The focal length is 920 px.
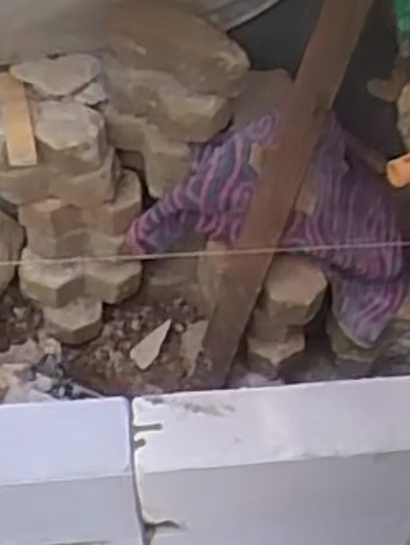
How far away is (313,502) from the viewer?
1182 mm

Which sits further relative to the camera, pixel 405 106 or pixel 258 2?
pixel 258 2

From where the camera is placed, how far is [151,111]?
147.1 cm

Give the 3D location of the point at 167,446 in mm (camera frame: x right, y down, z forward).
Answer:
(-44, 205, 1072)

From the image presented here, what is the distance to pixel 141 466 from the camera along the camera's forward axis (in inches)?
41.67

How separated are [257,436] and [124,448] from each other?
6.18 inches

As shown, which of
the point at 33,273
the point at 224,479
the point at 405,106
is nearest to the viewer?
the point at 224,479

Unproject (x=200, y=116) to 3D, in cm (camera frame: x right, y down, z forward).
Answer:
(-0.5, -23.6, 142.5)

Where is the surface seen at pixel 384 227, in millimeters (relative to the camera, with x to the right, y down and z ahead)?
(313, -79, 1606)

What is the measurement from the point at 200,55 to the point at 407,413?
0.639 m

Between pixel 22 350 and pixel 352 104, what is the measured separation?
0.747 metres

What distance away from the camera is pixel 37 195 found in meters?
1.519

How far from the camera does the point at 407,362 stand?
1.698 metres

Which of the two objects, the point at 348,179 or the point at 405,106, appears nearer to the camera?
the point at 405,106

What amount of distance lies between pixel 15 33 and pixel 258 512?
78.6 cm

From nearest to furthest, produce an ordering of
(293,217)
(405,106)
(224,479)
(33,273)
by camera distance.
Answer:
1. (224,479)
2. (405,106)
3. (293,217)
4. (33,273)

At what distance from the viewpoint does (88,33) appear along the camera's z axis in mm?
1487

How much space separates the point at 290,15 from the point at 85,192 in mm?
444

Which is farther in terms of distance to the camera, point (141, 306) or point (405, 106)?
point (141, 306)

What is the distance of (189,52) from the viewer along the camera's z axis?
140.8 cm

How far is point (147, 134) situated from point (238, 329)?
1.133ft

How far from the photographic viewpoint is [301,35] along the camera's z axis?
1582 mm

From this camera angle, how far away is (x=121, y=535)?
4.009 ft
